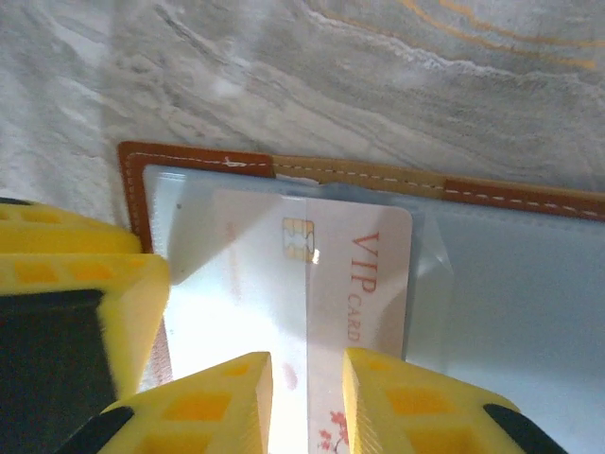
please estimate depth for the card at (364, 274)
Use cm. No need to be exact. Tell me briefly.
The distance from the camera to the card at (364, 274) is 9 cm.

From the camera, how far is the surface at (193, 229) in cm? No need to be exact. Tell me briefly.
The distance between the lens and the surface at (193, 229) is 11 cm.

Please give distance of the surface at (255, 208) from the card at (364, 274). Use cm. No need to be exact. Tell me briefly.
A string stretched from the surface at (255, 208) to the card at (364, 274) would measure 3 cm.

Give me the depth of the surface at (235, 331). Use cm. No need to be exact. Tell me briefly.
In camera coordinates, the surface at (235, 331) has a depth of 11 cm.

